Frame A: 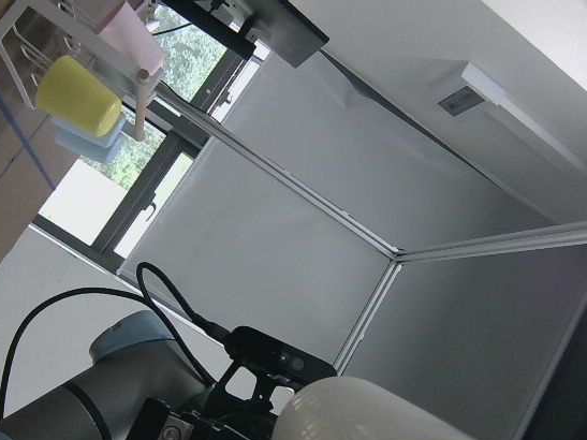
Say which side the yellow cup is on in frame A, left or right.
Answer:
left
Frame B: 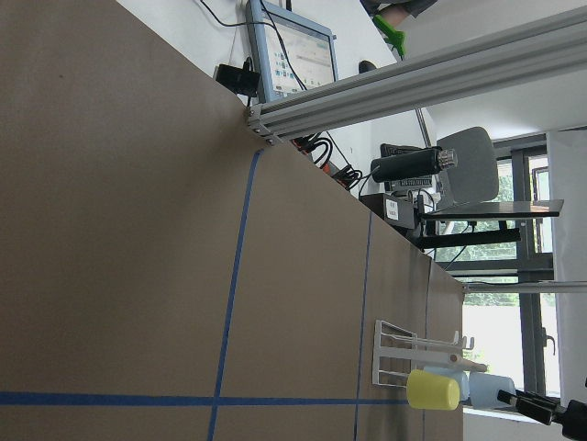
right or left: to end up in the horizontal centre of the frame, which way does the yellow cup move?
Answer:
left
